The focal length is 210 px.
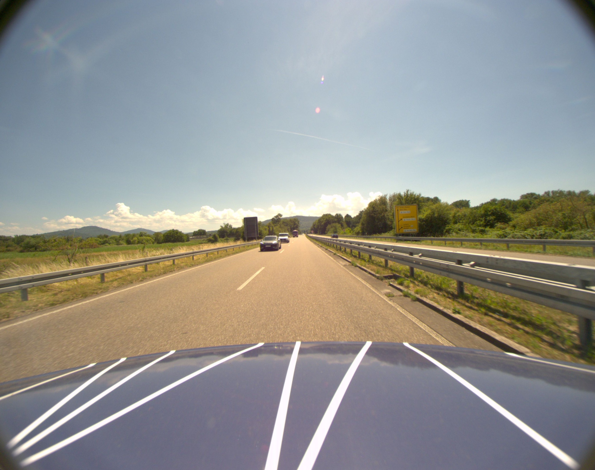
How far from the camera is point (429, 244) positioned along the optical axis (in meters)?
24.0

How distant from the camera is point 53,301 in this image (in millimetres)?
5642

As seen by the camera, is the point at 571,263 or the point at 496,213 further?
the point at 496,213

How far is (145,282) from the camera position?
26.5 feet

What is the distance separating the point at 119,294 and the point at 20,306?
184 centimetres

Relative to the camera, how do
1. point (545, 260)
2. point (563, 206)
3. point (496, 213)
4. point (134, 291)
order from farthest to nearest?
point (496, 213) > point (563, 206) > point (545, 260) > point (134, 291)

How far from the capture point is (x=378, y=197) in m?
53.0

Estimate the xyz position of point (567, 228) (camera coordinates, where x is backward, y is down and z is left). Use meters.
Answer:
(-17.15, -0.75, -22.06)

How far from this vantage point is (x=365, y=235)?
51.4 metres

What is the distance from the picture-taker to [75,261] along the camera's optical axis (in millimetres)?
16391

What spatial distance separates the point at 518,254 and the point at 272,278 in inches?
588

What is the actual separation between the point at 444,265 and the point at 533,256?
470 inches

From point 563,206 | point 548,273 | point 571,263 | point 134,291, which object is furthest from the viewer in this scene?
point 563,206

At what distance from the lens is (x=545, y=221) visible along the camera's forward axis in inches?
850

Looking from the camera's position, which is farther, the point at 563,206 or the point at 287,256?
the point at 563,206

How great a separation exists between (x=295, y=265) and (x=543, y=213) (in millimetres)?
25380

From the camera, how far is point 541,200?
19989mm

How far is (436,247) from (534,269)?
12.3 m

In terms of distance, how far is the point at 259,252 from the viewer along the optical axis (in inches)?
817

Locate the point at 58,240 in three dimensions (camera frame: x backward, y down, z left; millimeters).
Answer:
(-16331, 238, 18801)

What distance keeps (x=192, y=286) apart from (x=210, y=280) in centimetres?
95

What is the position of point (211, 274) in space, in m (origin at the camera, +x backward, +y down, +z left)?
(-9.51, 1.68, 3.96)

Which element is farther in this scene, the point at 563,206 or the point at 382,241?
the point at 382,241
